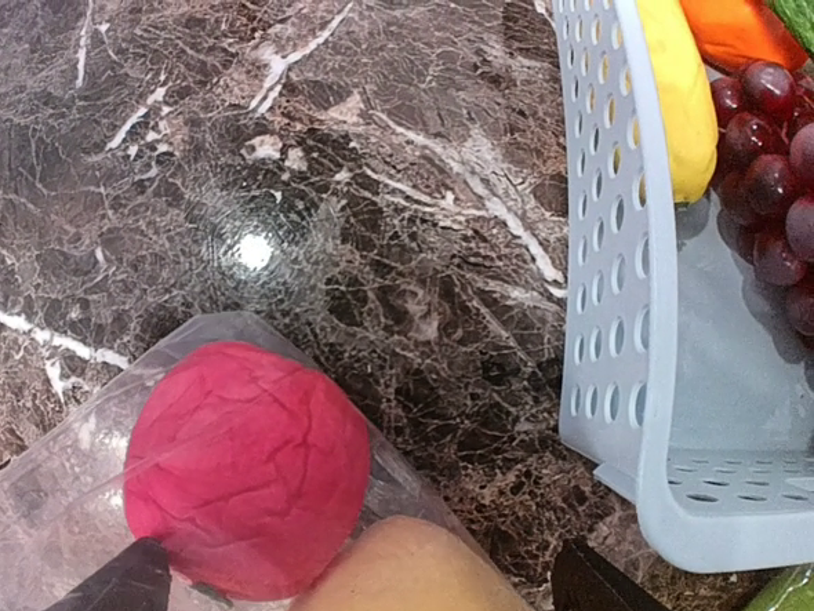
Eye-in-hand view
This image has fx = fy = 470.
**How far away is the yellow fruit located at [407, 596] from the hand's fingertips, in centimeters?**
Measured from the fingertips, the yellow fruit located at [407, 596] is 1.3cm away.

